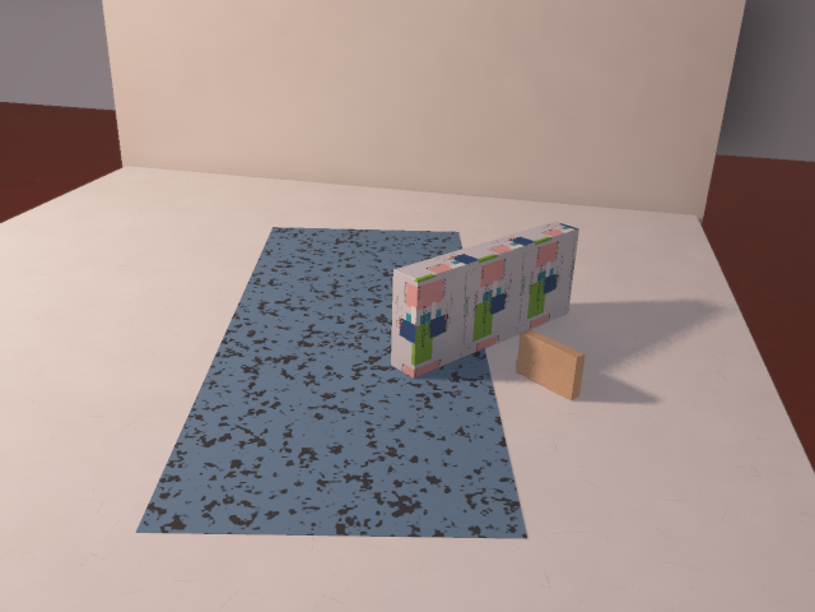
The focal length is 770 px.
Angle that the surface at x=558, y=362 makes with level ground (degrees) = 90
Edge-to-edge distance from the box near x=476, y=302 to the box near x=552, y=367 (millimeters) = 51
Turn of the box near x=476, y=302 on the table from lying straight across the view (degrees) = 42
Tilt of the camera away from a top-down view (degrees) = 66
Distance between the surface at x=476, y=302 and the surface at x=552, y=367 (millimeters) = 96
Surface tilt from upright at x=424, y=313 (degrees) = 0
